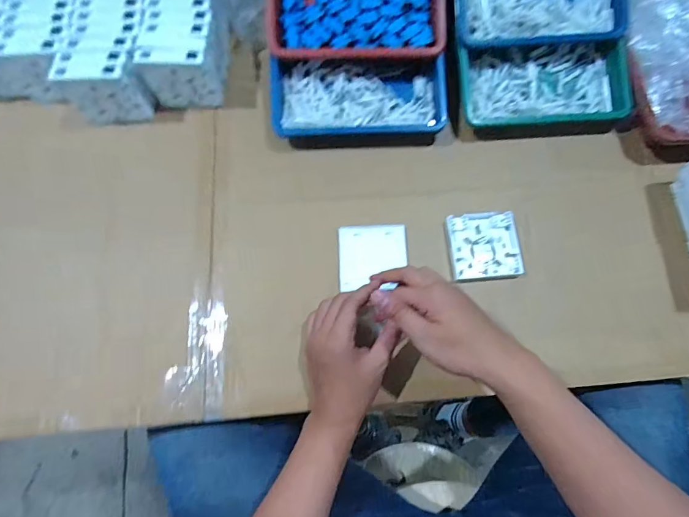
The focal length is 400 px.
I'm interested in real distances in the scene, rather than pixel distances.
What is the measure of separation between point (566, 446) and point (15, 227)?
0.715m

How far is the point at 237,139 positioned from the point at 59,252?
29.2 centimetres

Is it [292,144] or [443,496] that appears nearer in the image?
[443,496]

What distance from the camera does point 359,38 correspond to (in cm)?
54.9

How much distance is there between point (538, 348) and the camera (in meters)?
0.546

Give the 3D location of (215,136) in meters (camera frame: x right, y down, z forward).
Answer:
(-0.180, -0.173, 0.580)

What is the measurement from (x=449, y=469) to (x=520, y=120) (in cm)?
66.7

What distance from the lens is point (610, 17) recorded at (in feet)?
1.746

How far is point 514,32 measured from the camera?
543 millimetres

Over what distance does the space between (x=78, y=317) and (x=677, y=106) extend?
2.863 ft

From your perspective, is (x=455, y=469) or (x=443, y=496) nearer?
(x=443, y=496)

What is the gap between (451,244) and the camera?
514 mm

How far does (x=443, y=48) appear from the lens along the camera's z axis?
0.533m

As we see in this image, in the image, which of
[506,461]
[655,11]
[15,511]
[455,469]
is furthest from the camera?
[15,511]

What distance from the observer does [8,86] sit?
0.596 metres

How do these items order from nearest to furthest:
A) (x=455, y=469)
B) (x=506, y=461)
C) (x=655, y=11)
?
1. (x=506, y=461)
2. (x=655, y=11)
3. (x=455, y=469)

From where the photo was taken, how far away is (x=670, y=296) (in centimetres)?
48.4

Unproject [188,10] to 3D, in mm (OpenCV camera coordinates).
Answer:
(-203, -326, 544)

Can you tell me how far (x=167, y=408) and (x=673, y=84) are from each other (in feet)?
2.572

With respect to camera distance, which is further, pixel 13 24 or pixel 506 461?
pixel 13 24

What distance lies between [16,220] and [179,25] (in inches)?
13.61

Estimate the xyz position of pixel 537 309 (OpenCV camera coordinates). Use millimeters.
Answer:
(276, 73, 552)

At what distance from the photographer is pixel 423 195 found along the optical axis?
2.040 feet
